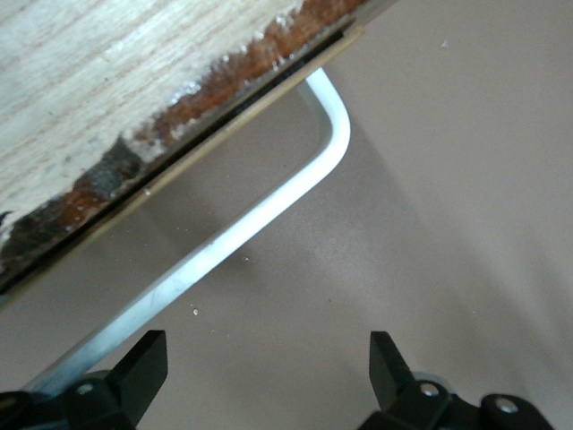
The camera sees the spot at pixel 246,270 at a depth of 26.4 centimetres.
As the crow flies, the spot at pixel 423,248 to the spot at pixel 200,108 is 26.3 centimetres.
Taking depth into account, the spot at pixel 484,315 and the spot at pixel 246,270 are 22.1 centimetres apart.
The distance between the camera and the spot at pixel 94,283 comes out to 24.2 centimetres.
